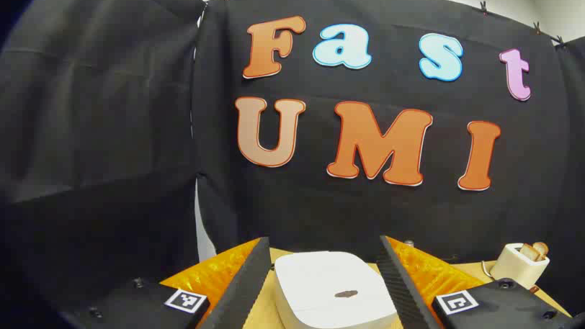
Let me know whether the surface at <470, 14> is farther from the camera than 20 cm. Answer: yes
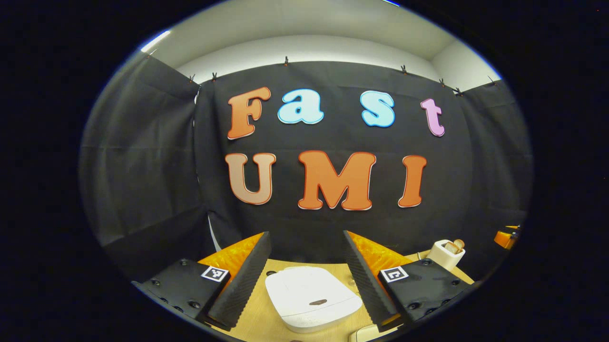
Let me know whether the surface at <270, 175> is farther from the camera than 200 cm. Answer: no
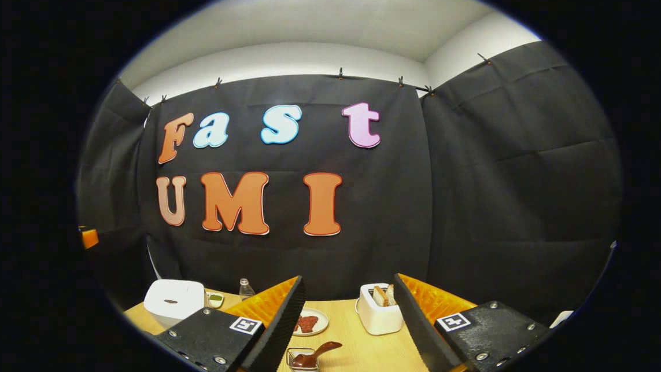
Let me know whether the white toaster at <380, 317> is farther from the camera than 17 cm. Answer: yes
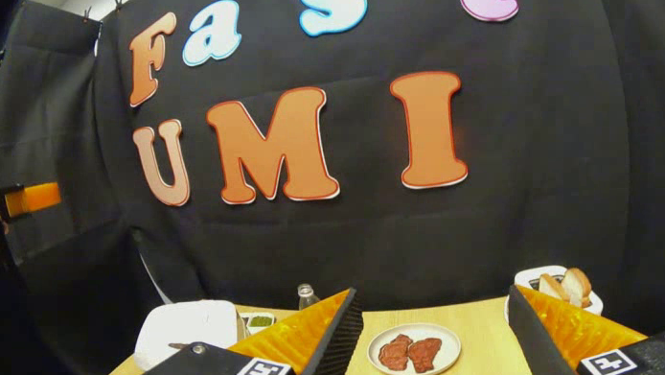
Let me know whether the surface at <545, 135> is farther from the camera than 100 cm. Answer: no
